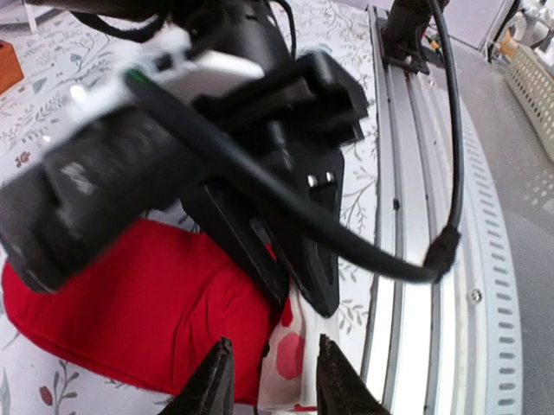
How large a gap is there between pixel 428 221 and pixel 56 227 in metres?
0.21

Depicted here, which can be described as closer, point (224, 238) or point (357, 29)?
point (224, 238)

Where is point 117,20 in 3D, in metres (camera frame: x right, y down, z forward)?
(-0.229, -0.266, 0.331)

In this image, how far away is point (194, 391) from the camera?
2.42 inches

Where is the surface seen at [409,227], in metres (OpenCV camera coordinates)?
(0.093, 0.017, 0.190)

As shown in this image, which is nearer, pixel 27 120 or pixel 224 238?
pixel 224 238

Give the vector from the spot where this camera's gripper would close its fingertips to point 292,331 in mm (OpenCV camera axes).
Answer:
(7, 2, 23)

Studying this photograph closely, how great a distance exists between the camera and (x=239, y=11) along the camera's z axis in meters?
0.11

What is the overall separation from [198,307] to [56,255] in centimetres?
9.3

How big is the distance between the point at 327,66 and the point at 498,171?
0.27 meters

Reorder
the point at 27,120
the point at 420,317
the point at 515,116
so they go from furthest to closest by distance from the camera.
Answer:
the point at 515,116 > the point at 27,120 > the point at 420,317

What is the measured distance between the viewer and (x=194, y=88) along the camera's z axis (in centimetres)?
8.6

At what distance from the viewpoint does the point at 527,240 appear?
0.20 meters

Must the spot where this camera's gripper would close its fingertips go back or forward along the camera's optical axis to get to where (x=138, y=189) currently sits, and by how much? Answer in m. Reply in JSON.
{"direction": "back", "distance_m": 0.040}

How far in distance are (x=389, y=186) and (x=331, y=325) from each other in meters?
0.12

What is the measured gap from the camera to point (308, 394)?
98 mm

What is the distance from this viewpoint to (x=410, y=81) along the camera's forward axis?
32.1cm

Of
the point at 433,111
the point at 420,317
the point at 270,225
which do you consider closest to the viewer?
the point at 270,225

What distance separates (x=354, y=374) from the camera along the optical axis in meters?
0.07

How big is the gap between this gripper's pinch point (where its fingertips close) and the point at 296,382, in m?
0.02

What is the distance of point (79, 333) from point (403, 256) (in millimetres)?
193

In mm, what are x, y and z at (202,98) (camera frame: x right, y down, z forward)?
(-26, -37, 98)

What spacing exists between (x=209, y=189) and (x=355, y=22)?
0.46 metres

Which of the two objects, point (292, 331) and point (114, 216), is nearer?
point (114, 216)

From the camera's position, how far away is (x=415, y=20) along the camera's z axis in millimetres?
328

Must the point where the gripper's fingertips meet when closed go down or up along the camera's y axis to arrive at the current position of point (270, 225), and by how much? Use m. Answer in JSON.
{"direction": "up", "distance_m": 0.044}

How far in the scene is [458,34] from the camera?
50.8 centimetres
